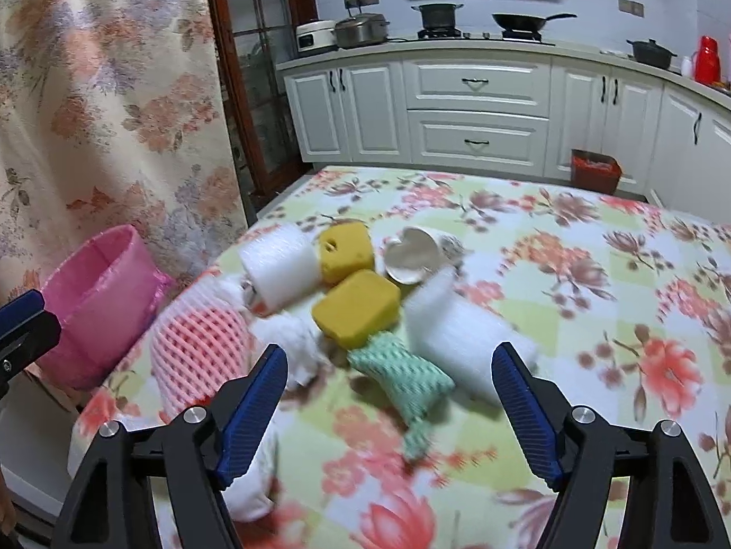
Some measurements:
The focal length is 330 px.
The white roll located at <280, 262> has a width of 6.9 centimetres.
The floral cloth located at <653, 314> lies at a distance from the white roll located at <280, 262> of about 36.2 centimetres.
